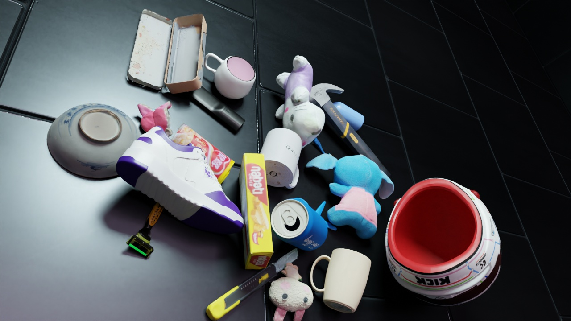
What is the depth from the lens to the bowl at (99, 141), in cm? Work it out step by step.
Edge pixels: (47, 134), (140, 134)
Actual span parallel to the image plane ≈ 15.8 cm
Apparent span = 140 - 47 = 93 px
Focal length ≈ 410 px
Depth = focal length · actual span / apparent span = 410 · 15.8 / 93 = 69.7 cm
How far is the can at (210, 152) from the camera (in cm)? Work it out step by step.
Edge pixels: (177, 129), (228, 174)
Actual span parallel to the image plane ≈ 12.9 cm
Apparent span = √((228 - 177)² + (174 - 129)²) = 68 px
Depth = focal length · actual span / apparent span = 410 · 12.9 / 68 = 77.8 cm
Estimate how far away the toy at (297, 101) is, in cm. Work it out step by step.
Edge pixels: (294, 56), (315, 138)
Actual span parallel to the image plane ≈ 19.6 cm
Apparent span = √((315 - 294)² + (138 - 56)²) = 85 px
Depth = focal length · actual span / apparent span = 410 · 19.6 / 85 = 94.5 cm
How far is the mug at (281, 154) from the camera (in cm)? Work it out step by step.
Edge pixels: (281, 127), (281, 187)
Actual span parallel to the image plane ≈ 12.9 cm
Apparent span = 187 - 127 = 60 px
Depth = focal length · actual span / apparent span = 410 · 12.9 / 60 = 88.2 cm
